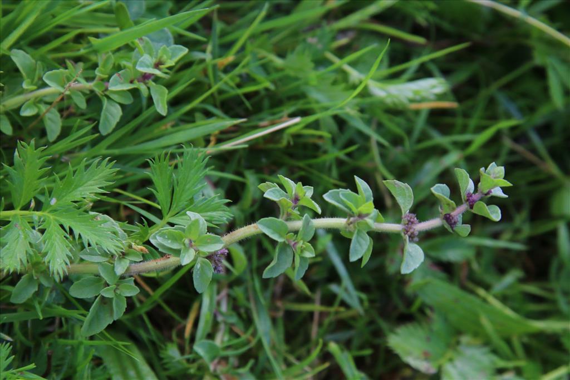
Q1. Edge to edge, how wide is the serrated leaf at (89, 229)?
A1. That'd be about 0.010 meters.

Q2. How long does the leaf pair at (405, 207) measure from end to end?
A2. It measures roughly 0.029 meters.

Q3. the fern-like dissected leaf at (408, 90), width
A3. It measures about 0.009 meters.

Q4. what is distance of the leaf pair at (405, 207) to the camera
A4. 0.263 meters or so.

